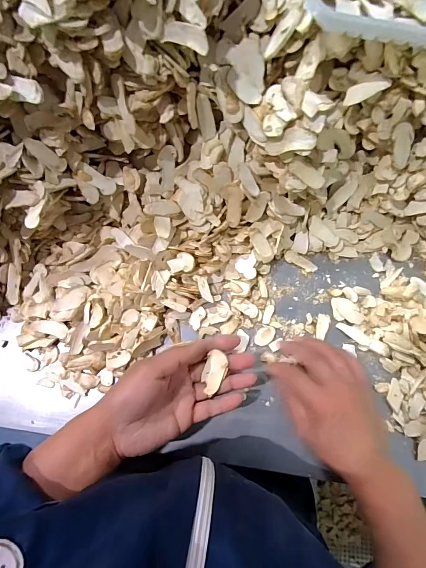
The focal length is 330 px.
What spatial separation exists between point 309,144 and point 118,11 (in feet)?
0.687

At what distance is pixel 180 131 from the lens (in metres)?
0.377

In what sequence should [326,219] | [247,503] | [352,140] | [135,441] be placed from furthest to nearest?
1. [326,219]
2. [352,140]
3. [135,441]
4. [247,503]

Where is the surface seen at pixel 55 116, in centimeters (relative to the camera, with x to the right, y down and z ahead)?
(-15.6, -16.6, 32.5)

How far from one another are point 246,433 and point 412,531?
6.82 inches

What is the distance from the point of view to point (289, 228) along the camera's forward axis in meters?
0.421

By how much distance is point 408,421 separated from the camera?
38.2 cm

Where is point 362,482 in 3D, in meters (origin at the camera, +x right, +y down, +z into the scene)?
(0.141, 0.187, 0.308)

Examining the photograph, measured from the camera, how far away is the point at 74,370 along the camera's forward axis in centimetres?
39.2

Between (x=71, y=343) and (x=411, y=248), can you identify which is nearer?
(x=71, y=343)

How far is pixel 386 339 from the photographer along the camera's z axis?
0.404m

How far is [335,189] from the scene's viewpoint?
1.338 ft

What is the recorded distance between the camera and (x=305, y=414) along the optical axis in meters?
0.354

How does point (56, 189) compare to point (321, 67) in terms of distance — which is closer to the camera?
point (321, 67)

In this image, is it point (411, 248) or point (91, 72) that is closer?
point (91, 72)

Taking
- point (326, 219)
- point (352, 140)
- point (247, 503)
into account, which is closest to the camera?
point (247, 503)

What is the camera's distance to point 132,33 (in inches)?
11.53

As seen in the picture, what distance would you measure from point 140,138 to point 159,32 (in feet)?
0.331

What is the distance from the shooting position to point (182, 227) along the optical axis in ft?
1.356

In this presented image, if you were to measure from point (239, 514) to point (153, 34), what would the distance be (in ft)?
1.290

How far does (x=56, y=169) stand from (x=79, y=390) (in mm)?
255

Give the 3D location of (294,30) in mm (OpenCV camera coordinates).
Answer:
(75, -232, 299)
